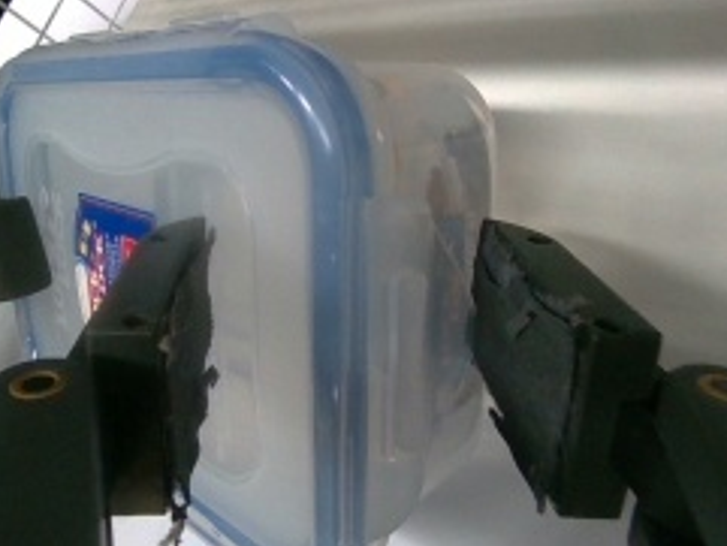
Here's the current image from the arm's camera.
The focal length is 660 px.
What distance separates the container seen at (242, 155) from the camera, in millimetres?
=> 87 mm
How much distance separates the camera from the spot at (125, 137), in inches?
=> 4.5 in
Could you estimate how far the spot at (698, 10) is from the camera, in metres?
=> 0.147 m
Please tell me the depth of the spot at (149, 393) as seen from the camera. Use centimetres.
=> 6.6 cm
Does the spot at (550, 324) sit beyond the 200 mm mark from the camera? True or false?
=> false
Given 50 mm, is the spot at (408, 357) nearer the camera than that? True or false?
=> false
